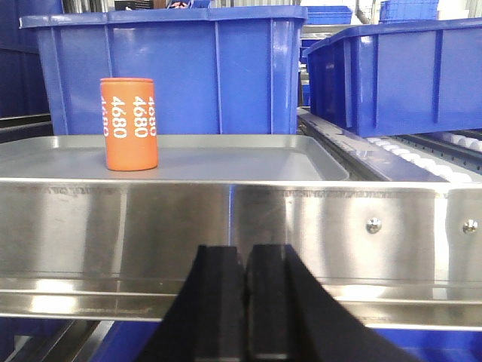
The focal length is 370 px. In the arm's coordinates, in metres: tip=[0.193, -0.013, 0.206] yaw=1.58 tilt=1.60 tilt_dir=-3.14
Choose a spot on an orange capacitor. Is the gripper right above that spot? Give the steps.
Orange capacitor: at (130, 124)
Going straight down, the gripper lands at: (246, 360)
Gap right in the picture ≈ -0.093 m
Gap up in the picture ≈ 0.220 m
Picture right, in the arm's axes = (cos(yaw), sin(yaw)) = (cos(1.58), sin(1.58)) = (-0.009, 1.000)
Picture up, in the arm's axes = (-sin(yaw), cos(yaw)) = (-1.000, -0.009)
Move = gap right · picture right + gap up · picture up = -0.093 · (-0.009, 1.000) + 0.220 · (-1.000, -0.009) = (-0.219, -0.095) m
Goal = tip + move = (0.193, -0.013) + (-0.219, -0.095) = (-0.026, -0.108) m
Distance to move = √((-0.219)² + (-0.095)²) = 0.239 m
Lined up (within 0.02 m)? 0.239 ≥ 0.02, so no
